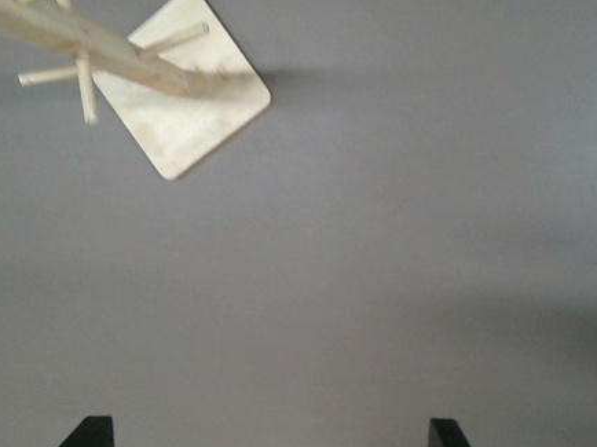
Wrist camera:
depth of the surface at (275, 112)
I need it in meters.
0.615 meters, roughly.

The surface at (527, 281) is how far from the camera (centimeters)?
It's 58.8 centimeters away.

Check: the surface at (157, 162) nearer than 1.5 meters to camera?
Yes.

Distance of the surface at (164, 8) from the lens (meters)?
I'd say 0.620 meters.

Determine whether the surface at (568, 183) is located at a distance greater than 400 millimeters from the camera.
Yes.

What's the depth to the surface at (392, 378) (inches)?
Its depth is about 24.4 inches.

